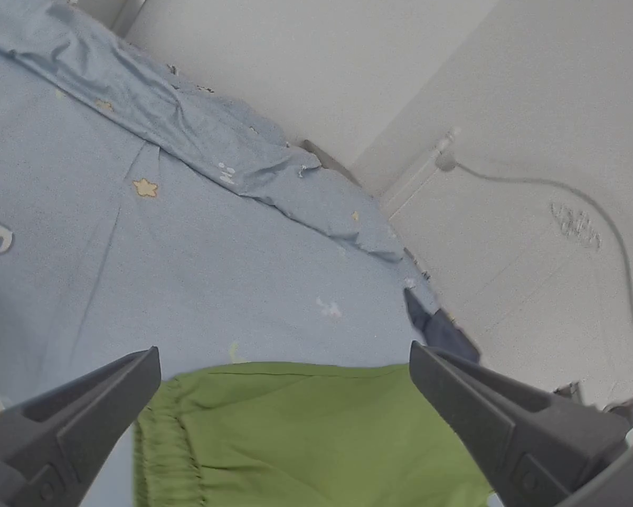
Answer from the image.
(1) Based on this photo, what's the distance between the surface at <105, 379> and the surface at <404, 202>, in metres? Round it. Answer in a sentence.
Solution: The surface at <105, 379> and the surface at <404, 202> are 1.37 metres apart.
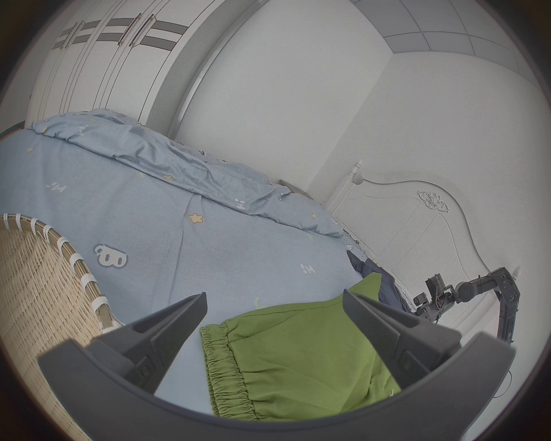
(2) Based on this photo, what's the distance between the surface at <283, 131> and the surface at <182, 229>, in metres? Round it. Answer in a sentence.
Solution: The surface at <283, 131> and the surface at <182, 229> are 1.46 metres apart.
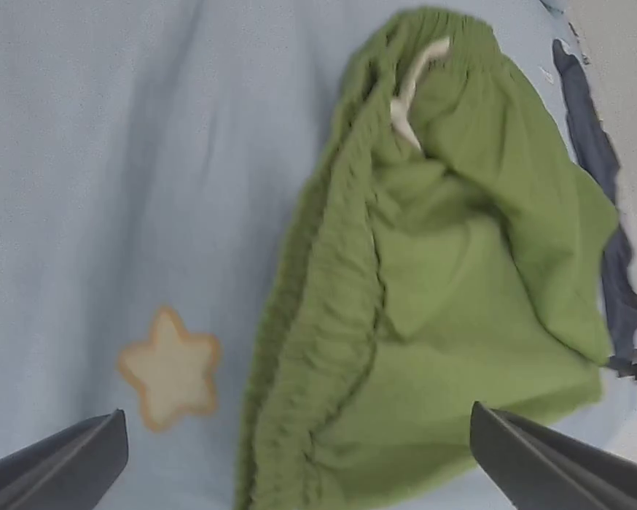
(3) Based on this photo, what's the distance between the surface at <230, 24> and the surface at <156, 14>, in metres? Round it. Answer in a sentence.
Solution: The surface at <230, 24> and the surface at <156, 14> are 0.03 metres apart.
